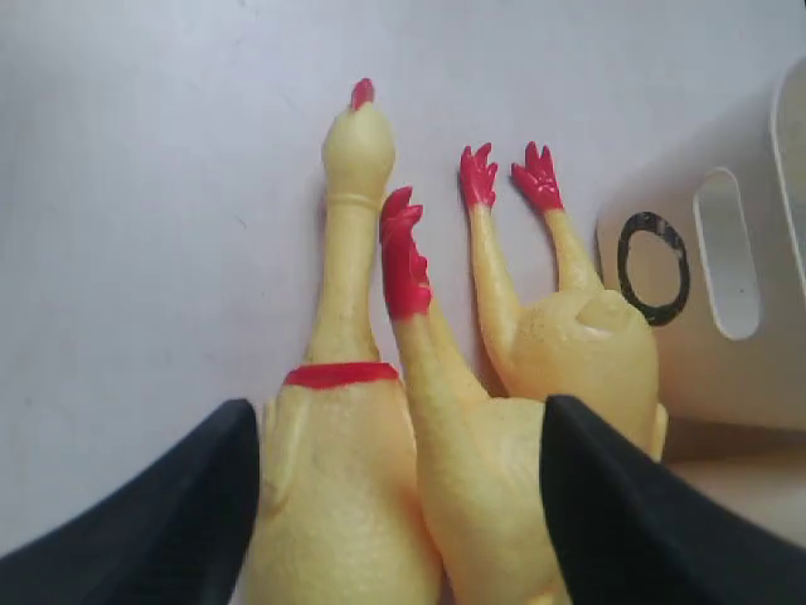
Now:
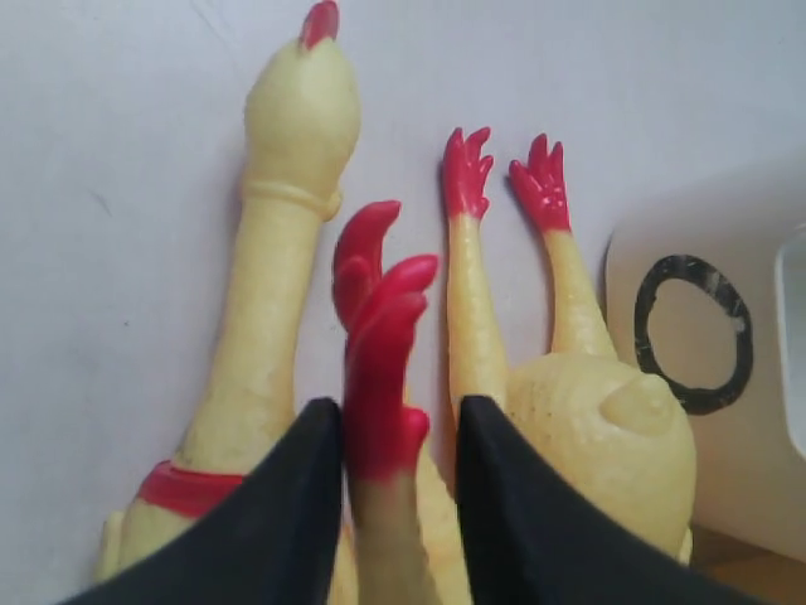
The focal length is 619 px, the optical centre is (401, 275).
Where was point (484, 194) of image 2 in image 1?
[492, 190]
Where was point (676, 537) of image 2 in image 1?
[647, 406]
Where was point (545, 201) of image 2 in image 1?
[540, 189]
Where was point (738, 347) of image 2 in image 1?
[680, 269]
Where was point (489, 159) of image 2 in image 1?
[494, 165]
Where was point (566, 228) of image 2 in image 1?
[559, 207]
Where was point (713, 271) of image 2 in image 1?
[660, 219]
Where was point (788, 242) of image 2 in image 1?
[699, 189]
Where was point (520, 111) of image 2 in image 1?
[517, 129]
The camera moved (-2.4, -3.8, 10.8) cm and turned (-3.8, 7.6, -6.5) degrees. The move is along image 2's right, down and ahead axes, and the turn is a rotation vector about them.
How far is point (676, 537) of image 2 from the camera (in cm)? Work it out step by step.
In image 1: (647, 406)
Lens distortion: small
With the camera's turn undone = (647, 406) rotated by (3.8, -7.6, 6.5) degrees = (541, 380)
Shift in y = 380 - 537 = -157 px
Pixels from centre = 380 - 275 = 105 px
Depth = (focal length * move down - pixels from centre * move ahead) / shift = (619 * (-3.8) - 105 * 10.8) / (-157) = (-2352.2 - 1134) / (-157) = -3486.2 / (-157) = 22.2 cm
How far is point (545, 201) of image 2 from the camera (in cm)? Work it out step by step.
In image 1: (540, 189)
Lens distortion: small
With the camera's turn undone = (540, 189) rotated by (3.8, -7.6, 6.5) degrees = (468, 161)
Shift in x = 468 - 545 = -77 px
Pixels from centre = 468 - 401 = 67 px
Depth = (focal length * move right - pixels from centre * move ahead) / shift = (619 * (-2.4) - 67 * 10.8) / (-77) = (-1485.6 - 723.6) / (-77) = -2209.2 / (-77) = 28.7 cm
